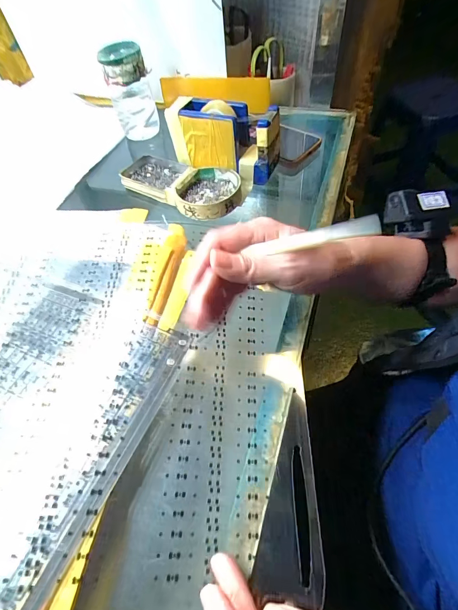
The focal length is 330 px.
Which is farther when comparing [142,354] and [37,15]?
[37,15]

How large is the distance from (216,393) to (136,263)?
5.89 inches

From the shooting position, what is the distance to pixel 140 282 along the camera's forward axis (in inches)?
11.88

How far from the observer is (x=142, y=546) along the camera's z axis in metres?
0.203

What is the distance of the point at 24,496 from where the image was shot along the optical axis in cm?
20.7

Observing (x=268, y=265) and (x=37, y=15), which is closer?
(x=268, y=265)

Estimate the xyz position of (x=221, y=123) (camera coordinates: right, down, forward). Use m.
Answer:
(-0.009, -0.215, 0.387)

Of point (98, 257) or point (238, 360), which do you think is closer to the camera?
point (238, 360)

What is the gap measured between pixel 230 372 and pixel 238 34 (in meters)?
0.697

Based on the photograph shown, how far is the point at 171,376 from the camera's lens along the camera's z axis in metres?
0.257

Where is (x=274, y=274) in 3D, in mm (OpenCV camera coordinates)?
(32, -21, 231)

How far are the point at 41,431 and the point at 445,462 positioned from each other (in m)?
0.314

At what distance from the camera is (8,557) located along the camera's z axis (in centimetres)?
18.9

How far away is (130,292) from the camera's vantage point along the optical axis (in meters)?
0.295

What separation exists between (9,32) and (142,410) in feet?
2.539

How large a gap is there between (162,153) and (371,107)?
1030 mm

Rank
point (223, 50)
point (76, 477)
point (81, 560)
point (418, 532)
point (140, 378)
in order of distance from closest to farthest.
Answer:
point (81, 560), point (76, 477), point (140, 378), point (418, 532), point (223, 50)

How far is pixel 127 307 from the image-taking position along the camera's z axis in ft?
0.940

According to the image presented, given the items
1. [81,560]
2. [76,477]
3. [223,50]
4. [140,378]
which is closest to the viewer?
[81,560]

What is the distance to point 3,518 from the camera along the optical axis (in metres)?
0.200

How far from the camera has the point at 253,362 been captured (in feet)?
0.905

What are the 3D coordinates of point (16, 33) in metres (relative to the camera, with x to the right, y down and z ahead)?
(-0.394, -0.504, 0.607)

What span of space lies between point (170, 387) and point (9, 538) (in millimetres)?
127
